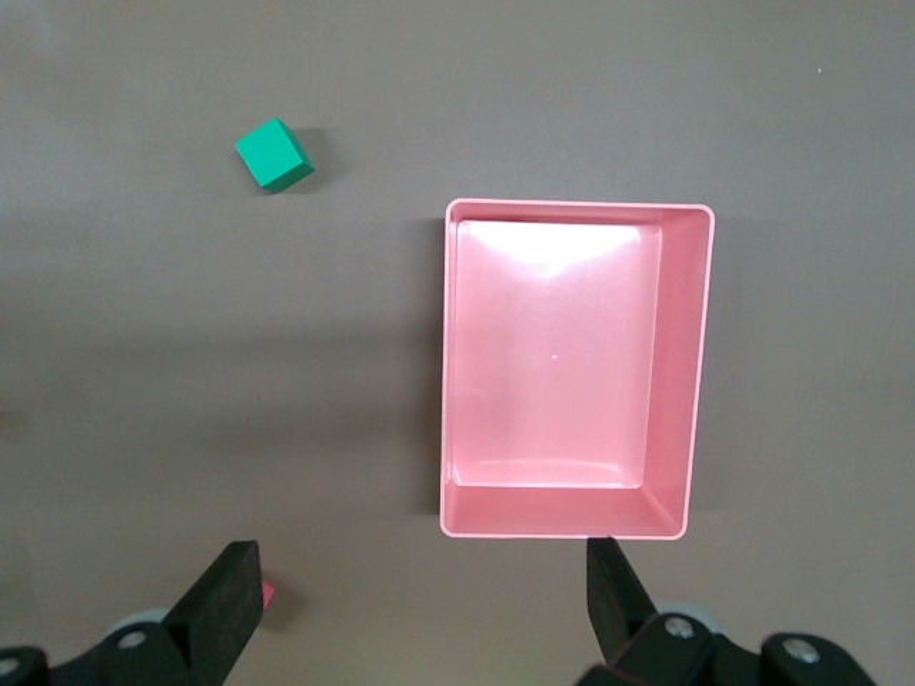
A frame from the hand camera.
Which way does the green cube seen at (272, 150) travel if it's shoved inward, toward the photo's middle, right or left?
Right.
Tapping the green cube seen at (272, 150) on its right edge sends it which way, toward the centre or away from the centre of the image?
Away from the centre.
